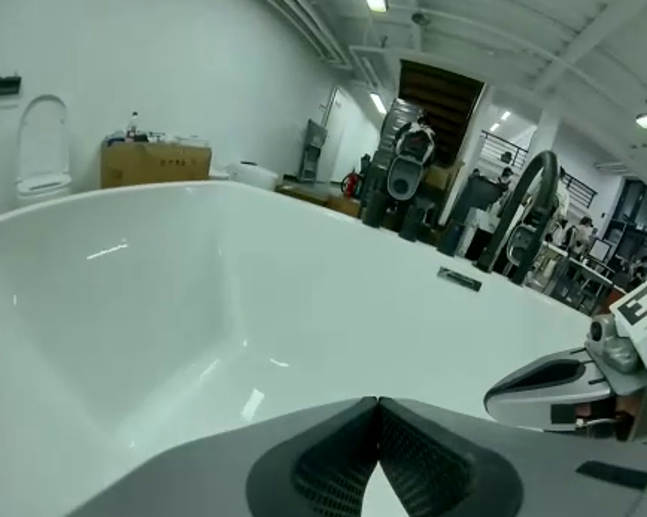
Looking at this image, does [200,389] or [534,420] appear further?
[200,389]

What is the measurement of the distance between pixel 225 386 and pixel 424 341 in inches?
20.98

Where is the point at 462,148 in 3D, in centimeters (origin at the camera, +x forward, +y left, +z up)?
(321.0, -225.6, 196.6)

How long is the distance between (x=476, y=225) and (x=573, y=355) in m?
2.87

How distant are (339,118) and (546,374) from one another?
223.62 inches

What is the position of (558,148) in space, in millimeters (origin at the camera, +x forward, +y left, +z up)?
(4825, -7661, 4194)

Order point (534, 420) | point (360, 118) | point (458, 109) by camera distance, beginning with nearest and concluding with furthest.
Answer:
point (534, 420) < point (458, 109) < point (360, 118)

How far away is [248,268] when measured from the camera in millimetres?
654

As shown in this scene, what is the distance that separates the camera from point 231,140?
2.77 meters

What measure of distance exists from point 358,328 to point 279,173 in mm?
3789

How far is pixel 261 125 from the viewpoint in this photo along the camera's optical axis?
3.09m

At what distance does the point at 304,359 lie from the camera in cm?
62.3

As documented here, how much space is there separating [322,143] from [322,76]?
1.25m

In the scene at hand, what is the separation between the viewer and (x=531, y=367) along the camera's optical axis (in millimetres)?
130

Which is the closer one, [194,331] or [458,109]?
[194,331]

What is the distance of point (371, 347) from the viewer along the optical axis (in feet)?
1.81

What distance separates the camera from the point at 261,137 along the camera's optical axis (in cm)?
318.9

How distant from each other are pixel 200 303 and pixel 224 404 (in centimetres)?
26.4

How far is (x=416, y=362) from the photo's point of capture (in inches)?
20.19

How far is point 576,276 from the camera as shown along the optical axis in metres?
2.22

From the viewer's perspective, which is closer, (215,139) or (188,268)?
(188,268)

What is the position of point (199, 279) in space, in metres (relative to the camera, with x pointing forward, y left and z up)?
(0.580, 0.328, -0.049)

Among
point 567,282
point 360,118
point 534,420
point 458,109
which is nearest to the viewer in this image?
point 534,420
